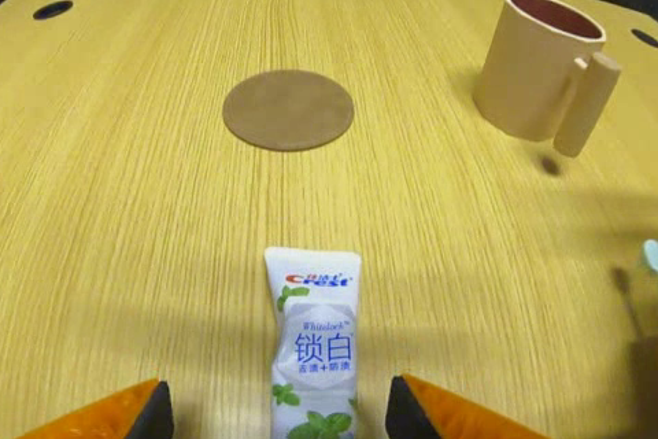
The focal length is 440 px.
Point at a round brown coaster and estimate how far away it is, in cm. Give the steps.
Location: (291, 107)
Edge pixels: (222, 110), (352, 110)
Span in the image = 352 - 222 = 130 px
Actual span ≈ 7.9 cm
Distance from the camera = focal length * actual span / span in the image = 440 * 7.9 / 130 = 26.7 cm
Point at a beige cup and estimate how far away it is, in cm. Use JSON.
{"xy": [546, 80], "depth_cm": 20.3}
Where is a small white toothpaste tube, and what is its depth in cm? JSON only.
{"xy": [315, 276], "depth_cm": 18.6}
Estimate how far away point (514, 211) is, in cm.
21.7
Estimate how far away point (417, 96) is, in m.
0.269
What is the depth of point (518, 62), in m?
0.209
